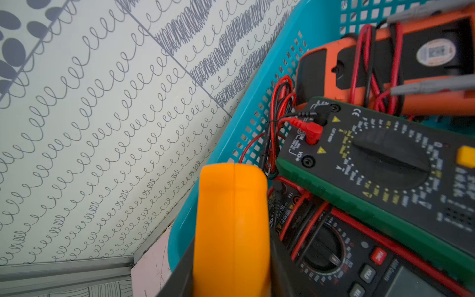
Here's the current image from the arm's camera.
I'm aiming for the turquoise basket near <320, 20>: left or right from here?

Right.

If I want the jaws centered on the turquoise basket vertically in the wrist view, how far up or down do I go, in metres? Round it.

0.13 meters up.

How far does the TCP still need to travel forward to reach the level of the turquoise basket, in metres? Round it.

Roughly 0.20 meters.

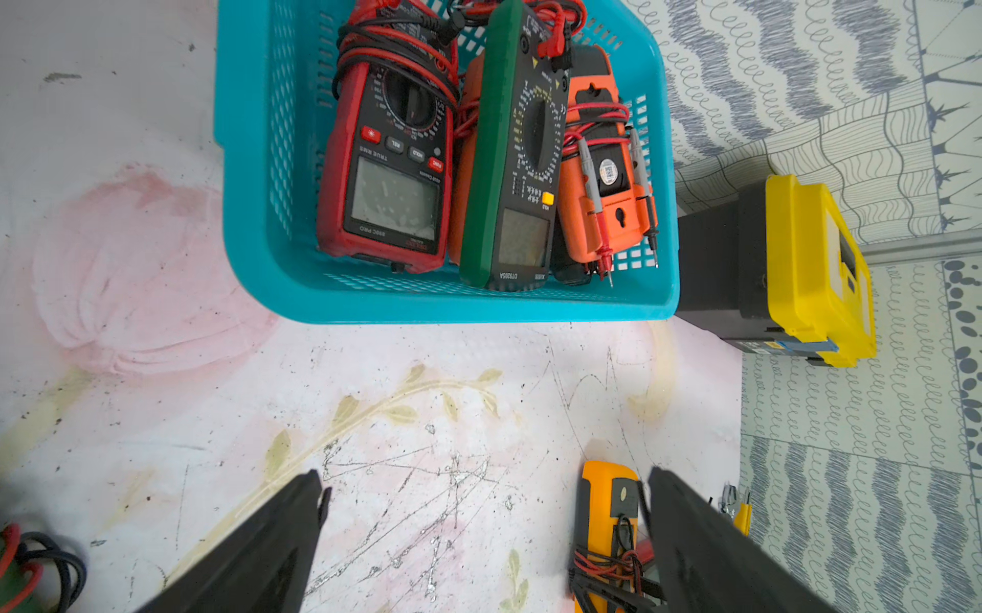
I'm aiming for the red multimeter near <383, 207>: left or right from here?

Left.

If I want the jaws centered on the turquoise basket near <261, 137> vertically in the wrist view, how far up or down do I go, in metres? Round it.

0.08 meters up.

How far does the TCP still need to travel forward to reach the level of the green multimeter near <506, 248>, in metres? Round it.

Roughly 0.16 meters.

